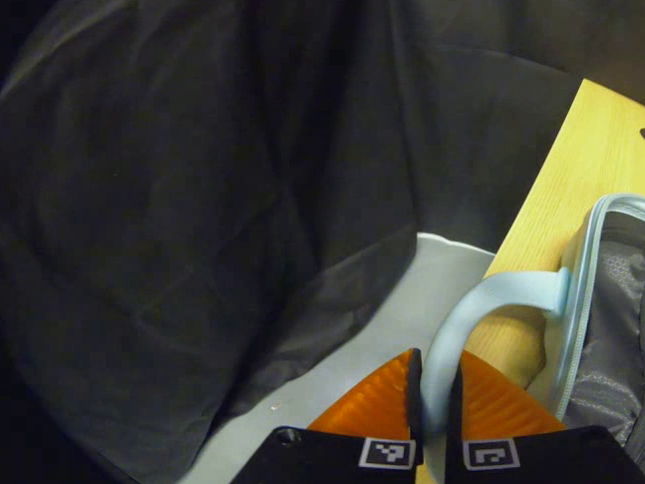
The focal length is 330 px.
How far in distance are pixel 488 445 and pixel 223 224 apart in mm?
474

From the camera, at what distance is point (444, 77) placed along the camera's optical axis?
1.691ft

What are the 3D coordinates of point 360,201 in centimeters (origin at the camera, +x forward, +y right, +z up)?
(70.7, 8.3, 10.3)

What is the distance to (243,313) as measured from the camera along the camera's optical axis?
2.039 ft

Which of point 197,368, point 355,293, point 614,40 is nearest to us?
point 614,40

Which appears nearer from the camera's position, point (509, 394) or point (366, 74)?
point (509, 394)

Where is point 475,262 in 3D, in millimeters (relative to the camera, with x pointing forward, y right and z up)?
(923, 476, -81)

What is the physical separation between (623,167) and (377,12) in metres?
0.49

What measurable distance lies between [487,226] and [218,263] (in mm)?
716

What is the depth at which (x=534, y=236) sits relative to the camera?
24.3 cm

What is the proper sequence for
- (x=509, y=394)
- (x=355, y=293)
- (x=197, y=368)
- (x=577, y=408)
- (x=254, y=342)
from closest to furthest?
(x=509, y=394)
(x=577, y=408)
(x=197, y=368)
(x=254, y=342)
(x=355, y=293)

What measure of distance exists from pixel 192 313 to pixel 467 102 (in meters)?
0.68

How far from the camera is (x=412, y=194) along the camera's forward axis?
860 millimetres

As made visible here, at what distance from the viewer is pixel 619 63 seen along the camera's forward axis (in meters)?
0.27

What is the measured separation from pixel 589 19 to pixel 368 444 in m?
0.62

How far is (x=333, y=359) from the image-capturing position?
2.795 ft

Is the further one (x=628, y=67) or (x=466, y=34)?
(x=466, y=34)

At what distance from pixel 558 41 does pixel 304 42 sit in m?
0.42

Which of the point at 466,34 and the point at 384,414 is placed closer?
the point at 384,414

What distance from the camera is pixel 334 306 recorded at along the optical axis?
84.3cm

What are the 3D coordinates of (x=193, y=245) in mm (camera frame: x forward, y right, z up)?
(456, -198, -9)

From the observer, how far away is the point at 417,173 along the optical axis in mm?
791

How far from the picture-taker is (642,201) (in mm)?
153
